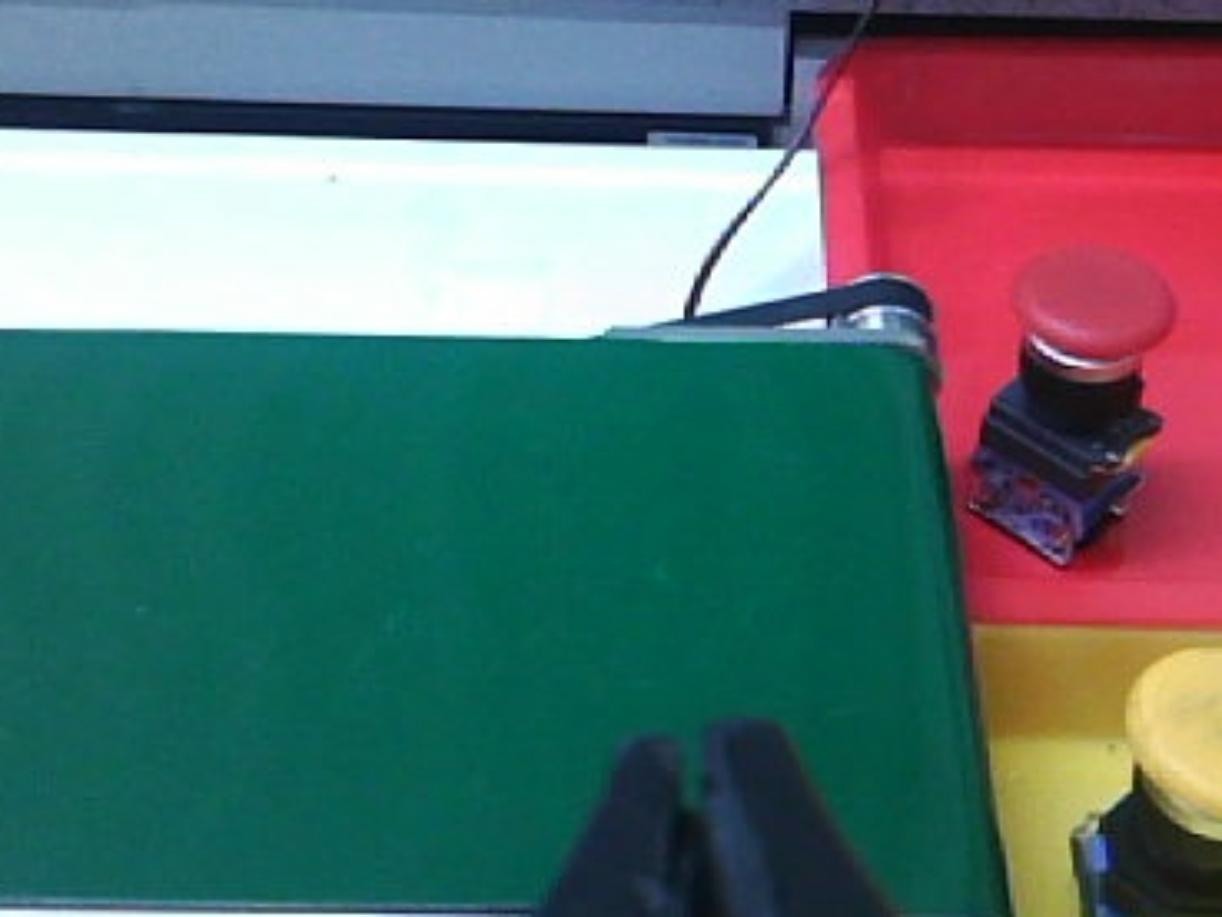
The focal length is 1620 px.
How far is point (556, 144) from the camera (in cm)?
57.2
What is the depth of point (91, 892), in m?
0.282
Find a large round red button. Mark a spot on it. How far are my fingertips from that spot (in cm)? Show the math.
Where the fingertips would meet: pixel (714, 858), depth ≈ 11.7 cm
Large round red button: pixel (1097, 304), depth ≈ 38.2 cm
Forward = object depth - fingertip depth = 38.2 - 11.7 = 26.5 cm
Right of the fingertips ≈ 9.1 cm
Down from the fingertips ≈ -5.8 cm
Total distance = √(forward² + right² + down²) = √(26.5² + 9.1² + (-5.8)²) = 28.6 cm
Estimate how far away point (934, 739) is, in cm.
30.4
